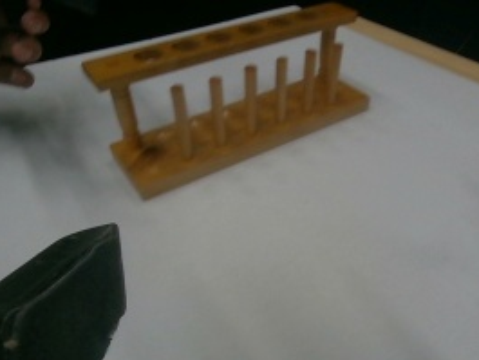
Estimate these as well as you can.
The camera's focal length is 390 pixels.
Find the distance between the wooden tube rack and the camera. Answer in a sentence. Its depth is about 0.315 meters.
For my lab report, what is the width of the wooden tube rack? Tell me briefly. Approximately 0.104 meters.
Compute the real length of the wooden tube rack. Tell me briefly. Roughly 0.195 meters at its longest.
